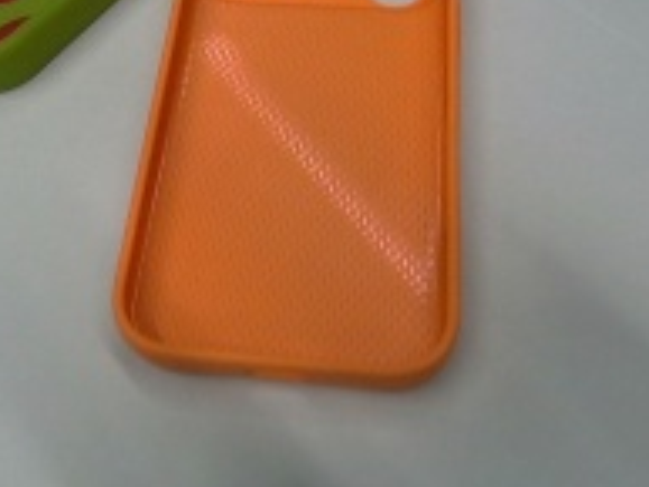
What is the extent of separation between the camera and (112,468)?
150 millimetres

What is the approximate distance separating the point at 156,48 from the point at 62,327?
8.5 centimetres

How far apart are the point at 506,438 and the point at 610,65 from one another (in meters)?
0.106

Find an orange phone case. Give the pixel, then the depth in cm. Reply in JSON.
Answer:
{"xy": [300, 122], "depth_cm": 18.9}

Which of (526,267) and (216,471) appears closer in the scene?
(216,471)

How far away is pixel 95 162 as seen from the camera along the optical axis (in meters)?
0.186

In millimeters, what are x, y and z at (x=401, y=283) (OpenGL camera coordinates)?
(17, -9, -170)

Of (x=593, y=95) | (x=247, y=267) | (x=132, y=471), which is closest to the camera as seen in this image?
(x=132, y=471)

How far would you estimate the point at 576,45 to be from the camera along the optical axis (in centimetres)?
20.5

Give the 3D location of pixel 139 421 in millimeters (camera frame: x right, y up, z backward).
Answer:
(-40, -39, -155)

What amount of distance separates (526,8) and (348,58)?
54 millimetres

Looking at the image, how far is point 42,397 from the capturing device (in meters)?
0.157

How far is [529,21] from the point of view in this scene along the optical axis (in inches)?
8.21

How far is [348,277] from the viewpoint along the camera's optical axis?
0.558ft

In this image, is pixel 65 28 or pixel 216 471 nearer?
pixel 216 471

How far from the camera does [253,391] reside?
15.9cm

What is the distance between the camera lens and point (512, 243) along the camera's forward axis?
17.7 cm

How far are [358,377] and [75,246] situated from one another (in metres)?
0.075
